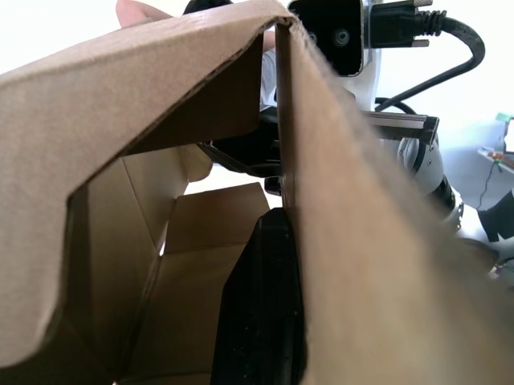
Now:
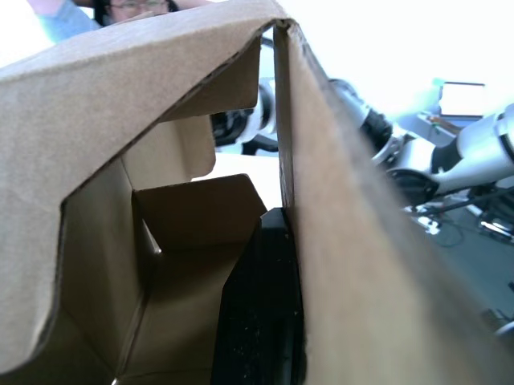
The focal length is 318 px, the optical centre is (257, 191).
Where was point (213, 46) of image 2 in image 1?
moved
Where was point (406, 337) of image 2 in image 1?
on the gripper
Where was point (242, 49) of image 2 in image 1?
on the gripper
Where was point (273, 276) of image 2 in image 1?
on the gripper
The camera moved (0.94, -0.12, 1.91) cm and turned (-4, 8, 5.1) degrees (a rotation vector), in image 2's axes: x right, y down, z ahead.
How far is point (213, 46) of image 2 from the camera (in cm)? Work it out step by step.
Same point in image 1: it moved, so can't triangulate
Depth by eye ~ 5.0 cm
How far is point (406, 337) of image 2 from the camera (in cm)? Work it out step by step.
Same point in image 1: it moves with the camera, so can't triangulate
Depth by eye ~ 3.7 cm
